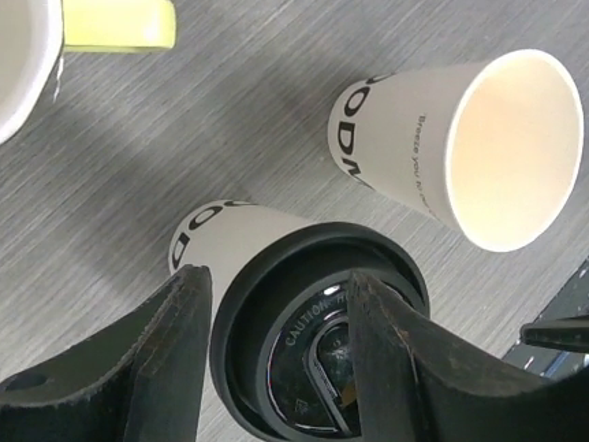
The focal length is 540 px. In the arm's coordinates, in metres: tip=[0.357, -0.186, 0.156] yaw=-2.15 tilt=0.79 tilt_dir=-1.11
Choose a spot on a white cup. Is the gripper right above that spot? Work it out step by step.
White cup: at (474, 145)
Going straight down, the gripper lands at: (152, 193)
Error right in the image ≈ 0.147 m
Error up in the image ≈ 0.025 m
Image right, in the arm's axes = (cos(yaw), sin(yaw)) = (cos(-2.15), sin(-2.15)) = (-0.547, -0.837)
Image up, in the arm's axes = (-sin(yaw), cos(yaw)) = (0.837, -0.547)
Move = error right × image right + error up × image up = 0.147 × (-0.547, -0.837) + 0.025 × (0.837, -0.547) = (-0.059, -0.137) m
Target = tip + move = (0.357, -0.186) + (-0.059, -0.137) = (0.298, -0.323) m
Length of the move = √((-0.059)² + (-0.137)²) = 0.149 m
Lined up (within 0.02 m)? 0.149 ≥ 0.02, so no
